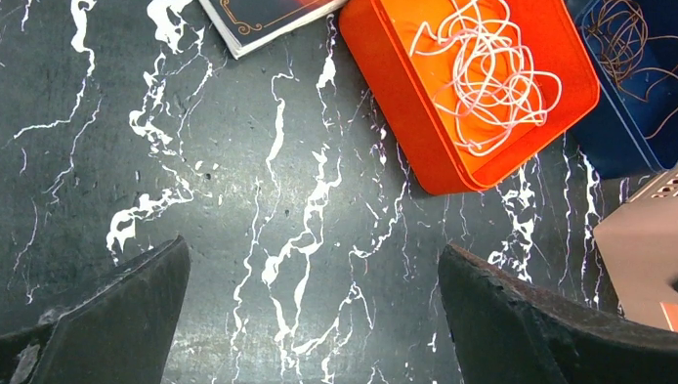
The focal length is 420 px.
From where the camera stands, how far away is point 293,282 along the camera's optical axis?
1.041ft

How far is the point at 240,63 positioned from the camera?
1.026 feet

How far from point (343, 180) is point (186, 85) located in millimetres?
138

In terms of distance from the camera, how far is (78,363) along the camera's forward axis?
7.8 cm

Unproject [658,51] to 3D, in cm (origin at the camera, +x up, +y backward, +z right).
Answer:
(16.8, -52.3, 38.3)

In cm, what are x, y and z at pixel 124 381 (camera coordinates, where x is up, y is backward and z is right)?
(-4.5, -9.7, -5.1)

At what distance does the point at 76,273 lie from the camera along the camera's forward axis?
0.840 feet

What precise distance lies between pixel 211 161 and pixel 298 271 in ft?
0.341

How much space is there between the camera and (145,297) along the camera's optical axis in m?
0.109

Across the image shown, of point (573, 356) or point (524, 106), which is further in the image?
point (524, 106)

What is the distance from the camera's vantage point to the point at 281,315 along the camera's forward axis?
1.023ft

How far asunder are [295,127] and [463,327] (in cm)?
23.4

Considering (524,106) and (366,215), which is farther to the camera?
(524,106)

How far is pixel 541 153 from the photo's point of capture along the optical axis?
44.2 cm

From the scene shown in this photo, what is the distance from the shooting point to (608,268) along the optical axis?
18.48 inches

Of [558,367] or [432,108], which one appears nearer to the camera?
[558,367]

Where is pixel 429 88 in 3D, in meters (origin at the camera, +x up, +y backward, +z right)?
(0.092, -0.383, 0.080)

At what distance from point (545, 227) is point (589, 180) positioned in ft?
0.283

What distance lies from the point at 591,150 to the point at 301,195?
329mm

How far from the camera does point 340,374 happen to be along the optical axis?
32.8 cm

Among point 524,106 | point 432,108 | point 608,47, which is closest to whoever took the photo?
point 432,108

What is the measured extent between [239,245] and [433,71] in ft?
0.754

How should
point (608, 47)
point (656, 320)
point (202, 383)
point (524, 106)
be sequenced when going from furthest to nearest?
point (608, 47), point (656, 320), point (524, 106), point (202, 383)
